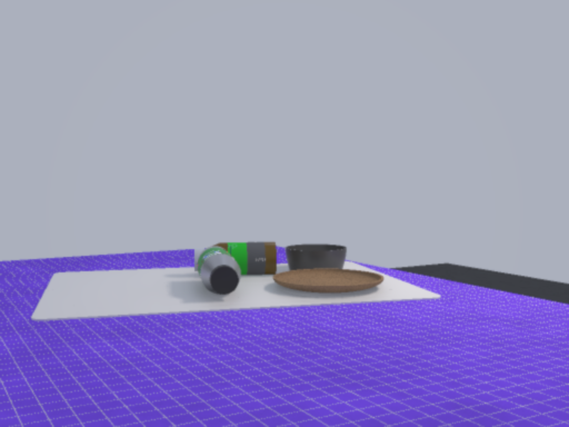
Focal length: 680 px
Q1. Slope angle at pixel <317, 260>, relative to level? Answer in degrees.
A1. 80°

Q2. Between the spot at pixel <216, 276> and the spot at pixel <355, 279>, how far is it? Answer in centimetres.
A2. 20.0 cm

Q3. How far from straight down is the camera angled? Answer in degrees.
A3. 86°

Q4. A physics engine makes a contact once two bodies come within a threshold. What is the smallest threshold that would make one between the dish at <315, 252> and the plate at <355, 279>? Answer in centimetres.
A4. 3.1 cm

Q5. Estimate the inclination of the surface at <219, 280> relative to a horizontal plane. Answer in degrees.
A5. 90°

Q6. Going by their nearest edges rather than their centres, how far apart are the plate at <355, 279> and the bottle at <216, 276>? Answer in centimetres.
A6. 4.1 cm

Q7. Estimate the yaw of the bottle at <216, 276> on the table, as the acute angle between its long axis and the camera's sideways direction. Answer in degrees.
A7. 79°

